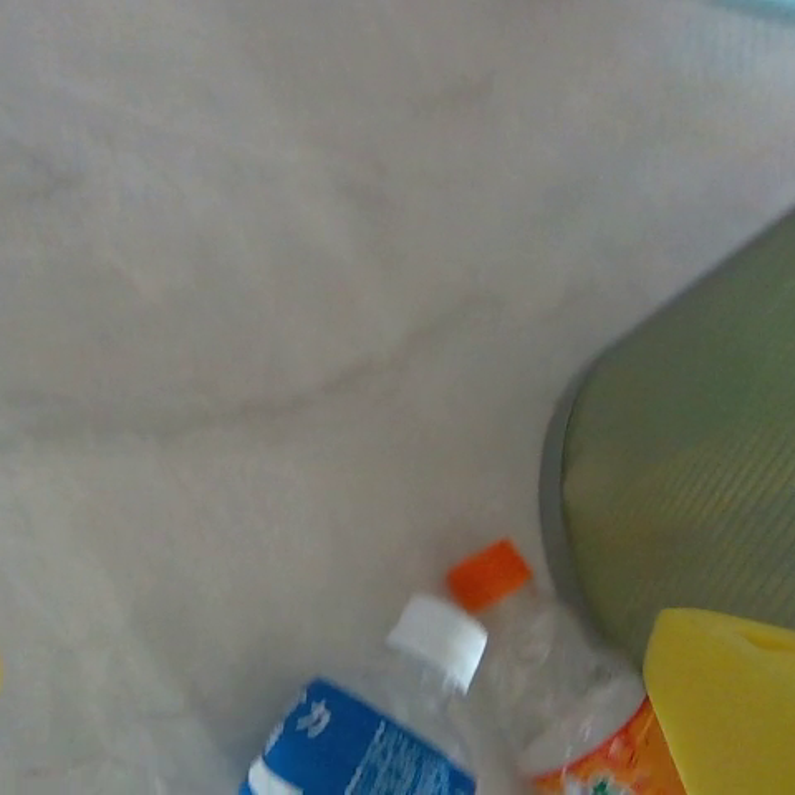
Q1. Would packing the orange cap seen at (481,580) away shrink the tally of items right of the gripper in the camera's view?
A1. yes

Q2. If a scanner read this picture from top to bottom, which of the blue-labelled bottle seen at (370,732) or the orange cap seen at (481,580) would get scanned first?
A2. the orange cap

